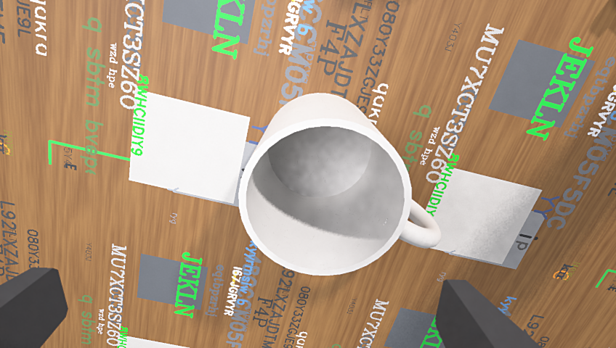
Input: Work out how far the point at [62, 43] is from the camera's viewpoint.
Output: Roughly 7.8 inches
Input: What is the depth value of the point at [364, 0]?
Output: Roughly 7.5 inches
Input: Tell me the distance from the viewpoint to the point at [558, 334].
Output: Roughly 10.8 inches
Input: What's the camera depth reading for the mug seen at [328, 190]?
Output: Roughly 8.9 inches
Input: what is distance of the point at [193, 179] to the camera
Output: Roughly 9.0 inches
